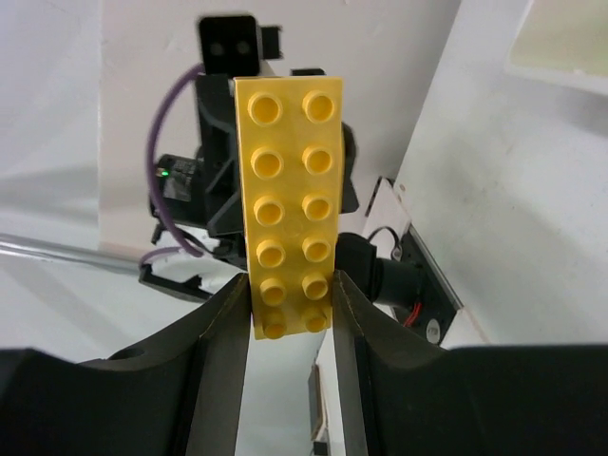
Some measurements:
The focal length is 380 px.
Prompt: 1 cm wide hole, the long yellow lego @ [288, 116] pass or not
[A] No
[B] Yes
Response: A

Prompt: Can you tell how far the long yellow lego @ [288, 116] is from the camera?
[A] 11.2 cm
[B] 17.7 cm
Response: A

